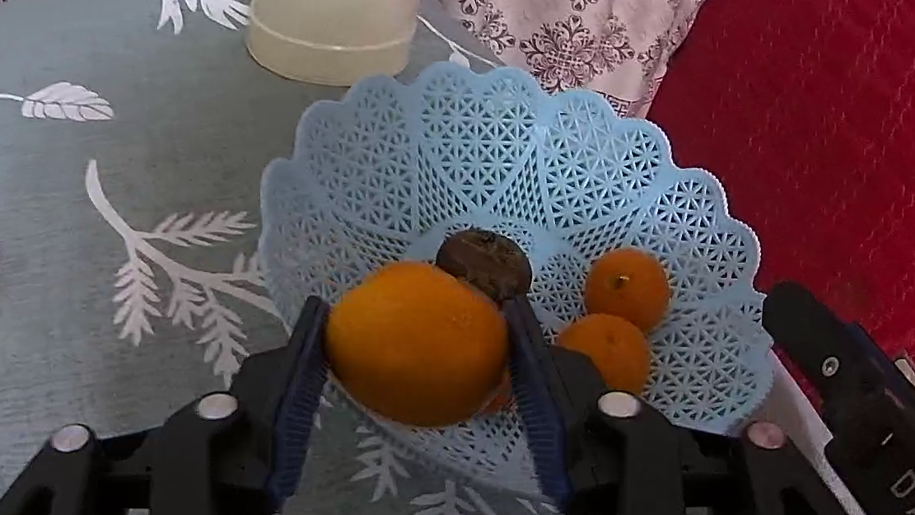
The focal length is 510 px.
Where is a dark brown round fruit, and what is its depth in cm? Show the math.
Pixel: (483, 263)
Opposite edges: (449, 236), (528, 289)
Apparent size = √((528 - 449)² + (289 - 236)²) = 95 px
Real size ≈ 4.1 cm
Depth = focal length × real size / apparent size = 510 × 4.1 / 95 = 22.0 cm
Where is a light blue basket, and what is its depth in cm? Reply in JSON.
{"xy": [501, 154], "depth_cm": 27.1}
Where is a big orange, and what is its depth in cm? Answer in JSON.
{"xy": [417, 353], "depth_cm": 9.5}
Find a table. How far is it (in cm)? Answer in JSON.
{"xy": [89, 172], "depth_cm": 22.5}
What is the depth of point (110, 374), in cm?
15.6
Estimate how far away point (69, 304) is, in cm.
17.2
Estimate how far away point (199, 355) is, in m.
0.172
